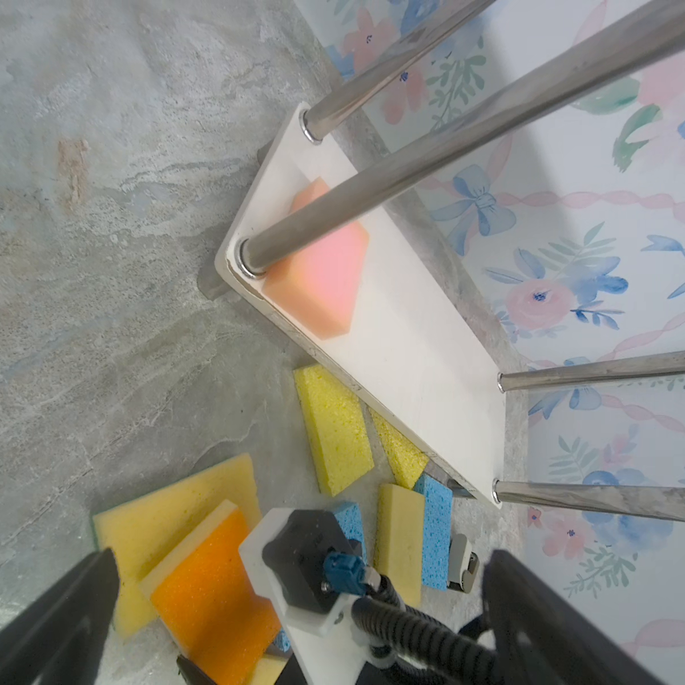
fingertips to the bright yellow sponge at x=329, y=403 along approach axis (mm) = 260
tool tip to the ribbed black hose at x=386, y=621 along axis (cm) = 4.9
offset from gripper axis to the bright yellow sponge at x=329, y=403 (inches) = right 1.1, down 5.2
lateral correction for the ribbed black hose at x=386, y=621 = right
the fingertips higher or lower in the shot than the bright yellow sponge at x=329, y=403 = lower
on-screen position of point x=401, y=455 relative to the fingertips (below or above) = above
